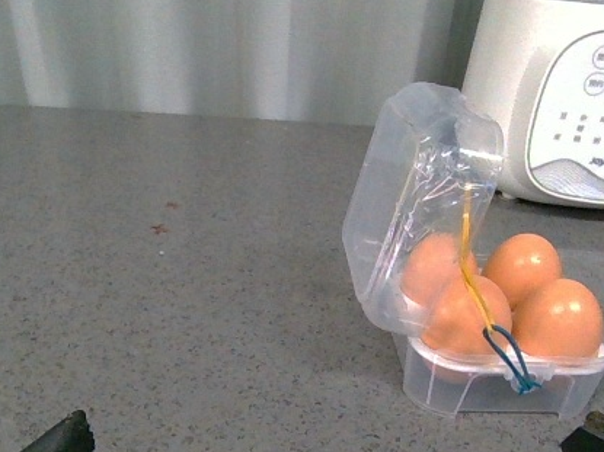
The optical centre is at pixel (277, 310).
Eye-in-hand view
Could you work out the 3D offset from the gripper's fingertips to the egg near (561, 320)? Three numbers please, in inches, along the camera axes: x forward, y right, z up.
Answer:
[6.3, 4.7, 0.7]
